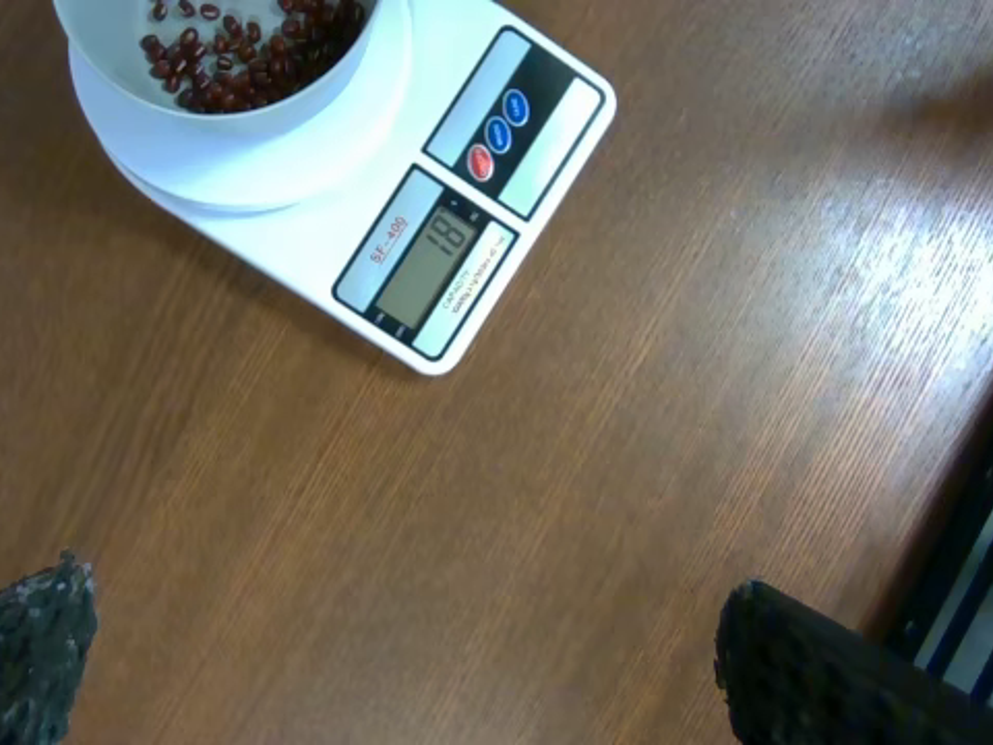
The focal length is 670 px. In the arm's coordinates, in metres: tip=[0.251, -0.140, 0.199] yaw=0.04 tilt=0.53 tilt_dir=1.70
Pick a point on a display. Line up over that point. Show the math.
Display: at (445, 239)
Spot straight below the gripper: (438, 480)
Offset right in the image ≈ 0.003 m
Offset up in the image ≈ 0.105 m
Image right, in the arm's axes = (cos(yaw), sin(yaw)) = (cos(0.04), sin(0.04)) = (0.999, 0.040)
Image up, in the arm's axes = (-sin(yaw), cos(yaw)) = (-0.040, 0.999)
Move = offset right × image right + offset up × image up = 0.003 × (0.999, 0.040) + 0.105 × (-0.040, 0.999) = (-0.001, 0.105) m
Target = tip + move = (0.251, -0.140) + (-0.001, 0.105) = (0.250, -0.035) m
Length of the move = √((-0.001)² + 0.105²) = 0.105 m
Already lined up (within 0.02 m)? 0.105 ≥ 0.02, so no
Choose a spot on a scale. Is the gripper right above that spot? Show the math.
Scale: at (385, 205)
Spot straight below the gripper: (438, 480)
Offset right in the image ≈ -0.023 m
Offset up in the image ≈ 0.118 m
Image right, in the arm's axes = (cos(yaw), sin(yaw)) = (cos(0.04), sin(0.04)) = (0.999, 0.040)
Image up, in the arm's axes = (-sin(yaw), cos(yaw)) = (-0.040, 0.999)
Move = offset right × image right + offset up × image up = -0.023 × (0.999, 0.040) + 0.118 × (-0.040, 0.999) = (-0.028, 0.117) m
Target = tip + move = (0.251, -0.140) + (-0.028, 0.117) = (0.223, -0.023) m
Length of the move = √((-0.028)² + 0.117²) = 0.120 m
Lined up (within 0.02 m)? 0.120 ≥ 0.02, so no
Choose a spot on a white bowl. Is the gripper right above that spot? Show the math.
White bowl: at (106, 42)
Spot straight below the gripper: (438, 480)
Offset right in the image ≈ -0.126 m
Offset up in the image ≈ 0.168 m
Image right, in the arm's axes = (cos(yaw), sin(yaw)) = (cos(0.04), sin(0.04)) = (0.999, 0.040)
Image up, in the arm's axes = (-sin(yaw), cos(yaw)) = (-0.040, 0.999)
Move = offset right × image right + offset up × image up = -0.126 × (0.999, 0.040) + 0.168 × (-0.040, 0.999) = (-0.133, 0.163) m
Target = tip + move = (0.251, -0.140) + (-0.133, 0.163) = (0.118, 0.023) m
Length of the move = √((-0.133)² + 0.163²) = 0.210 m
Lined up (within 0.02 m)? 0.210 ≥ 0.02, so no
